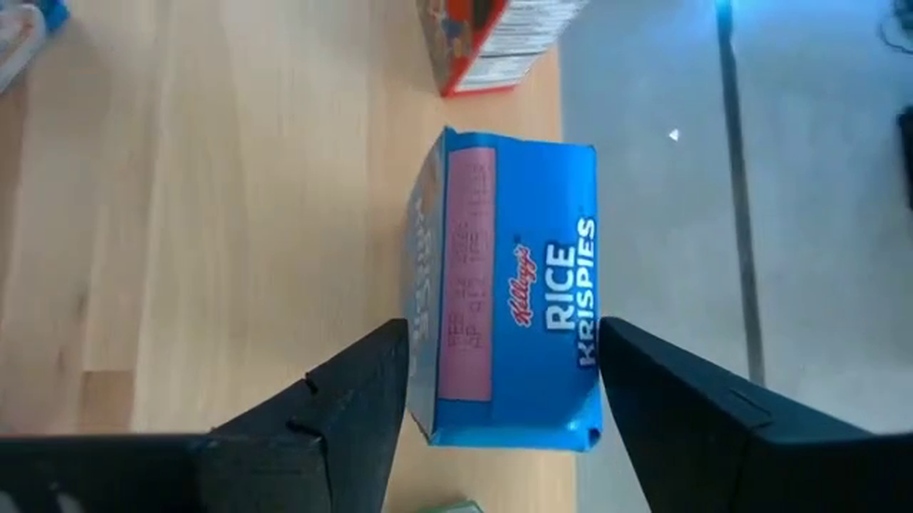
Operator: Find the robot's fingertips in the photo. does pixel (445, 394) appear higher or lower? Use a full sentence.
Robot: Pixel (445, 394) is lower in the photo.
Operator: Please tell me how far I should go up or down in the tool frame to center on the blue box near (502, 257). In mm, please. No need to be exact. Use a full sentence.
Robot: In tool coordinates, the vertical delta from the gripper's pointing axis to the blue box near (502, 257) is 20 mm up.
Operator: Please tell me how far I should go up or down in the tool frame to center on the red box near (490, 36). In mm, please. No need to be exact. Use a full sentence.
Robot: In tool coordinates, the vertical delta from the gripper's pointing axis to the red box near (490, 36) is 74 mm up.
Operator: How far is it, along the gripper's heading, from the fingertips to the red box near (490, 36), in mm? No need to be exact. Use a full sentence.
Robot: Ignoring sideways offset, the red box near (490, 36) is ahead of the fingertips along the gripper's pointing direction by 110 mm.
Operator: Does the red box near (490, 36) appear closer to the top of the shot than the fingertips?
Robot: Yes.
